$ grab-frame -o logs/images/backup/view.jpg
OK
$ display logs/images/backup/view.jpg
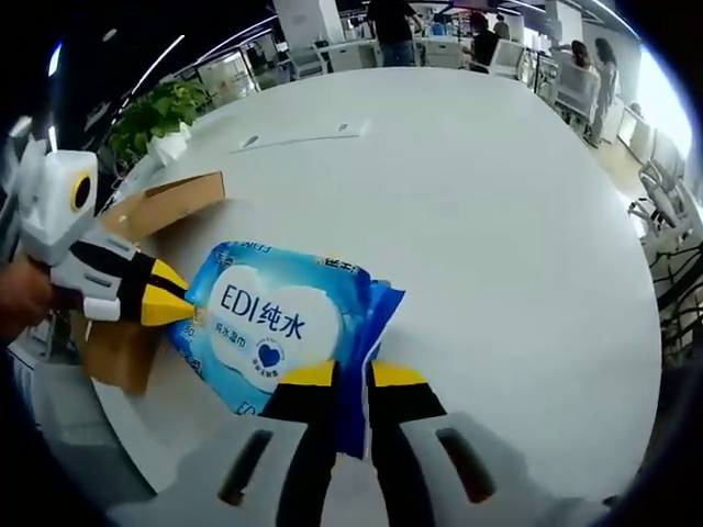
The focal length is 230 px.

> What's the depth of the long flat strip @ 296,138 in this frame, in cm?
36.0 cm.
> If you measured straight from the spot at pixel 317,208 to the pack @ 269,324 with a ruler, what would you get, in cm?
14.4 cm.
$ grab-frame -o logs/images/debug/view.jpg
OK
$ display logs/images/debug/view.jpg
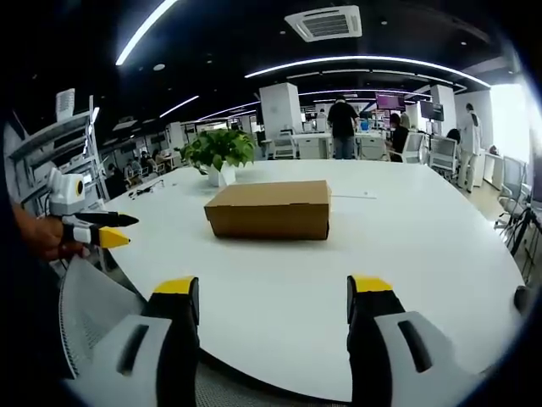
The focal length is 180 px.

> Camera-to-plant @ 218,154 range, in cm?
77.8 cm.
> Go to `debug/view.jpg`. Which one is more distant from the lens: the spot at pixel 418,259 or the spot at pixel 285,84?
The spot at pixel 285,84.
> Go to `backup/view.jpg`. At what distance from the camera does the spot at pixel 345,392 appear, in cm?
10.1 cm.
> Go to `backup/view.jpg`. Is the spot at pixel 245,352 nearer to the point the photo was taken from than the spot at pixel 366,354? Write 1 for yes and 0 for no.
0
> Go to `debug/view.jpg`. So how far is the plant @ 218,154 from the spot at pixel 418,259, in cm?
82.0 cm.
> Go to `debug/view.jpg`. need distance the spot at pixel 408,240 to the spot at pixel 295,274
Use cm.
27.4 cm.
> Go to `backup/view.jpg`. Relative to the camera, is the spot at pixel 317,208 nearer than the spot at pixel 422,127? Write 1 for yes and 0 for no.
1
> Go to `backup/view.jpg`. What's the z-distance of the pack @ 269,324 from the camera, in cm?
13.4 cm.
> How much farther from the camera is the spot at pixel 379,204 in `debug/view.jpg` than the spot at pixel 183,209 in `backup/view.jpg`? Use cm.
27.0 cm.
